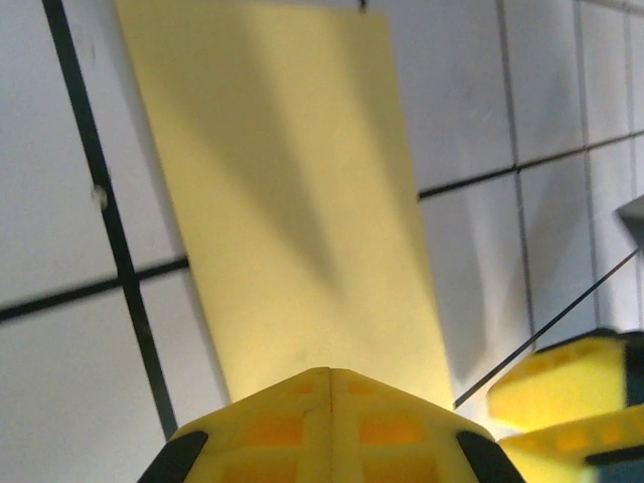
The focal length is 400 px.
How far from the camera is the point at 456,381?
0.187 m

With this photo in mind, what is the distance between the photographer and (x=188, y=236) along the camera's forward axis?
0.108m

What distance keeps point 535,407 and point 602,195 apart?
192 mm

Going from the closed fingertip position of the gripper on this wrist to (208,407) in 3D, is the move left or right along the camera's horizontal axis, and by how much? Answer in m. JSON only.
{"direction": "left", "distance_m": 0.033}

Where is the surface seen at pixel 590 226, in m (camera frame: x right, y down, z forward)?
(0.193, -0.012, 0.282)

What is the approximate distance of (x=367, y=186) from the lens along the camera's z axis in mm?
148

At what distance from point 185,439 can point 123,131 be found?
7.4 cm

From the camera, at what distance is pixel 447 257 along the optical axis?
0.179m

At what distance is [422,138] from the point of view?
16.7 centimetres

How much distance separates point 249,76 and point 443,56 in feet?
0.326

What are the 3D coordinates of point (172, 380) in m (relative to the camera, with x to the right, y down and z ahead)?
(-0.040, 0.037, 0.107)

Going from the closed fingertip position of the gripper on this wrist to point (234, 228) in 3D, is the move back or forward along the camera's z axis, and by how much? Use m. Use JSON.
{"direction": "forward", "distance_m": 0.023}

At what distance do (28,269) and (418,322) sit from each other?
0.446 ft

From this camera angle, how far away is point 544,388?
0.183 metres

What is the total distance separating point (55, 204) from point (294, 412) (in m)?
0.070

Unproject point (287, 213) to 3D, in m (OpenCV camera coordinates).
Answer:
(-0.010, -0.010, 0.127)

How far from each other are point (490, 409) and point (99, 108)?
202mm

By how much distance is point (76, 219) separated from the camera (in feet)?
0.303

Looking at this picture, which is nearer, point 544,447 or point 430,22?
point 544,447

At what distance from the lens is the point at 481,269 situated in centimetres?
19.7

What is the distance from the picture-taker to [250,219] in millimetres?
120

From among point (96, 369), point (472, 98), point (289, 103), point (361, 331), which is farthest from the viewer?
point (472, 98)

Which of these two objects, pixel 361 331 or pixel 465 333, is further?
pixel 465 333

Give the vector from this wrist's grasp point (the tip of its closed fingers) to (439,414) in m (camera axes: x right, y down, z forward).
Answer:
(0.020, -0.004, -0.024)

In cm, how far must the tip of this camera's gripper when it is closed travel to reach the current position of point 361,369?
5.9

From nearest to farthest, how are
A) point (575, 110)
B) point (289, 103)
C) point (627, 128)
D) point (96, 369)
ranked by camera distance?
point (96, 369) → point (289, 103) → point (575, 110) → point (627, 128)

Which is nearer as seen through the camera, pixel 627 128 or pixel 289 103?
pixel 289 103
